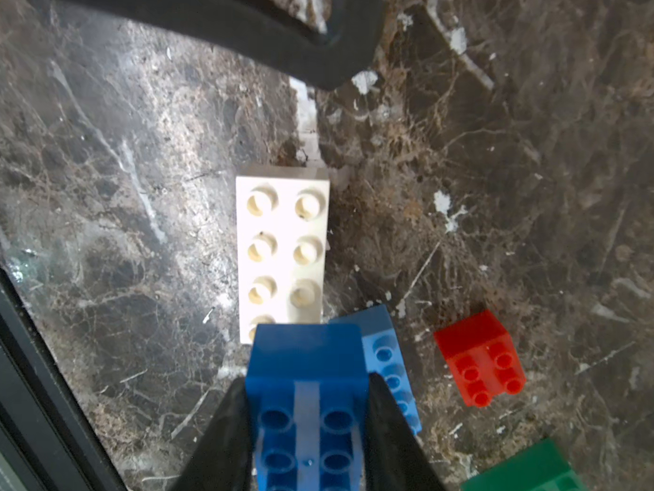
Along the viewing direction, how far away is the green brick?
Approximately 0.188 meters
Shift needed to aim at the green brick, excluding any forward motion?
0.133 meters right; 0.126 meters down
